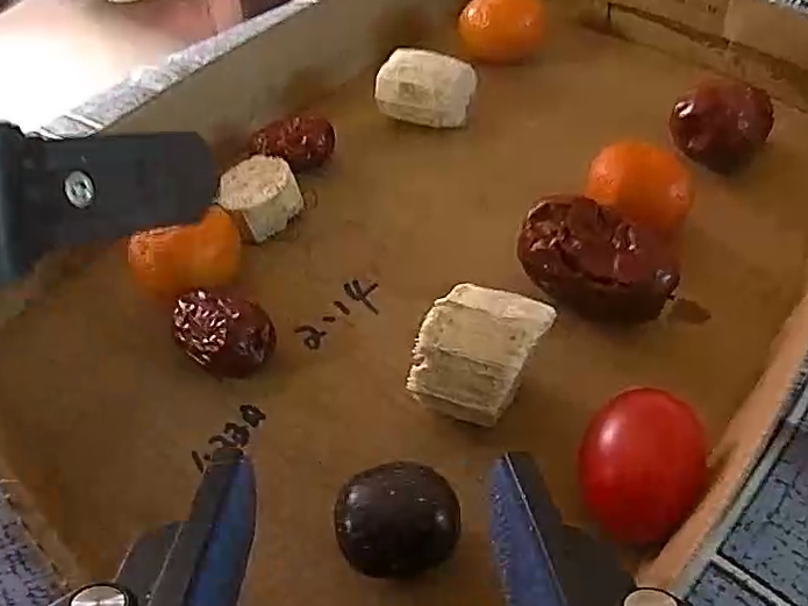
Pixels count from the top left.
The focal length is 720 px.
If you tore the picture into two strips with a vertical tear separating the red tomato at (x=645, y=443) from the dark round fruit at (x=400, y=511), which strip would the red tomato at (x=645, y=443) be on, the left or right strip?
Right.

If the red tomato at (x=645, y=443) were turned to face the dark round fruit at (x=400, y=511), would it be facing to the right or left in the photo?
Left.

